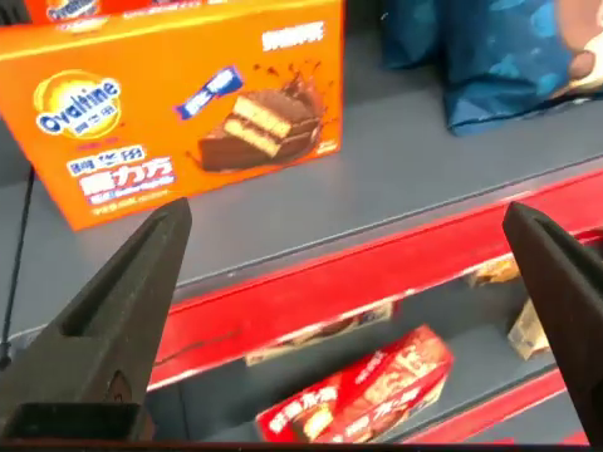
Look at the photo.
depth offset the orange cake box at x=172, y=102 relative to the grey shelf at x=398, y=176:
-0.045 m
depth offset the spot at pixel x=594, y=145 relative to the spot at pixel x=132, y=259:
0.183 m
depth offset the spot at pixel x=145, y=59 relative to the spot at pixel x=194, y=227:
-0.040 m
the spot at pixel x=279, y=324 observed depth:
0.230 m
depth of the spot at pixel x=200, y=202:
0.261 m
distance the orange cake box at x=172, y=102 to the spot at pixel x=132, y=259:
0.149 m
